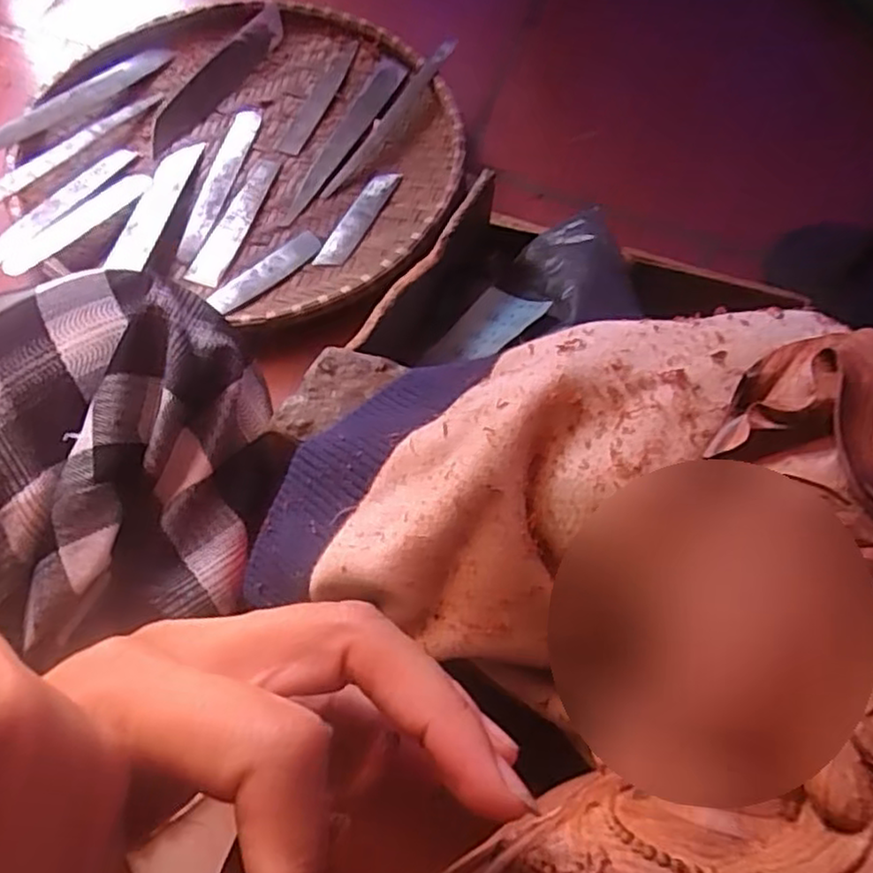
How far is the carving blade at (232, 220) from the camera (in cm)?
53.6
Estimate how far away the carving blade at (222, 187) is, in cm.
55.1
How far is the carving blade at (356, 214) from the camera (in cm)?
53.9
